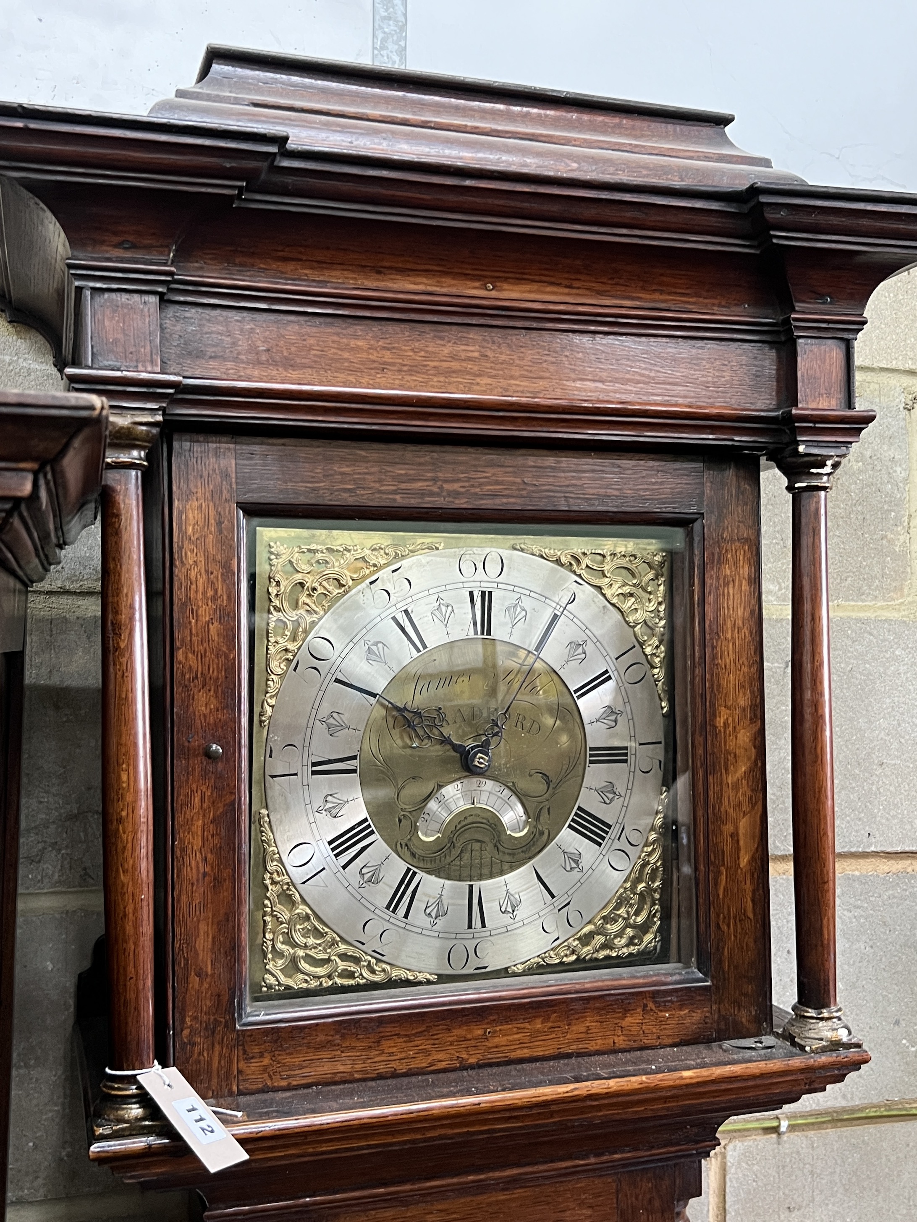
| the turned wooden column seen at column 129, row 789 real-world length | 16.6 in |
| the wooden moulding seen at column 488, row 1122 major axis length | 19.2 in |
| the brass spandrel ornament seen at column 314, row 593 size along longest axis | 5.4 in |
| the auction lot tag seen at column 192, row 1118 real-world length | 2.8 in |
| range the turned wooden column seen at column 129, row 789 to the auction lot tag seen at column 192, row 1118 | 7.6 in |
| distance from camera to the wooden moulding seen at column 488, row 1122 | 42.5 in |
